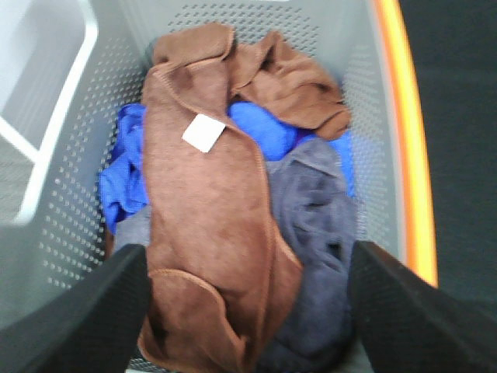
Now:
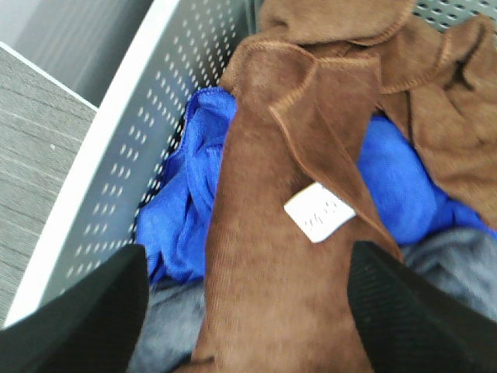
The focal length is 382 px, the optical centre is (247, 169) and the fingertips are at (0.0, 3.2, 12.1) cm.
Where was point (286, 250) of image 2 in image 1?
[191, 160]
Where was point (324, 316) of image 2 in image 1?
[224, 192]
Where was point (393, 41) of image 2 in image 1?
[235, 58]
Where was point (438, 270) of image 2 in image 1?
[295, 163]
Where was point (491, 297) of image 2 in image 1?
[330, 168]
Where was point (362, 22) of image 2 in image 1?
[207, 46]
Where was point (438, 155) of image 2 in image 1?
[274, 103]
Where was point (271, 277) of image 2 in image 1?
[184, 174]
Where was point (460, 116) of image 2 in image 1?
[279, 81]
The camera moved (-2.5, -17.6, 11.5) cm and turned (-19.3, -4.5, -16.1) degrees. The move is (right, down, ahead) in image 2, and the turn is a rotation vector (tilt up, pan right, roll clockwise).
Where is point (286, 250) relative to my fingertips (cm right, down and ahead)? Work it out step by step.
In image 1: (191, 160)
Lens distortion: small
Corrected for the turn = (191, 160) rotated by (19.3, 4.5, 16.1) degrees = (242, 15)
Shift in y = 15 - 250 = -235 px
Pixels from centre = 15 - 169 = -154 px
Depth = (focal length * move down - pixels from centre * move ahead) / shift = (382 * (-17.6) - (-154) * 11.5) / (-235) = (-6723.2 - (-1771)) / (-235) = -4952.2 / (-235) = 21.1 cm
Right of the camera = (x - centre x) * depth / focal length = (286 - 247) * 21.1 / 382 = 2.2 cm
Down from the camera = (y - centre y) * depth / focal length = (250 - 169) * 21.1 / 382 = 4.5 cm
Offset = (right, down, depth) - fingertips = (2.2, 4.5, 21.1) - (0.0, 3.2, 12.1) = (2.2, 1.3, 9.0) cm
Between the fingers? no
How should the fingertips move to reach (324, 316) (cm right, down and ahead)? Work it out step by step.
In image 1: (224, 192)
Lens distortion: small
Corrected for the turn = (224, 192) rotated by (19.3, 4.5, 16.1) degrees = (267, 59)
Shift in y = 59 - 316 = -257 px
Pixels from centre = 59 - 169 = -110 px
Depth = (focal length * move down - pixels from centre * move ahead) / shift = (382 * (-17.6) - (-110) * 11.5) / (-257) = (-6723.2 - (-1265)) / (-257) = -5458.2 / (-257) = 21.2 cm
Right of the camera = (x - centre x) * depth / focal length = (324 - 247) * 21.2 / 382 = 4.3 cm
Down from the camera = (y - centre y) * depth / focal length = (316 - 169) * 21.2 / 382 = 8.2 cm
Offset = (right, down, depth) - fingertips = (4.3, 8.2, 21.2) - (0.0, 3.2, 12.1) = (4.3, 5.0, 9.1) cm
Between the fingers? no
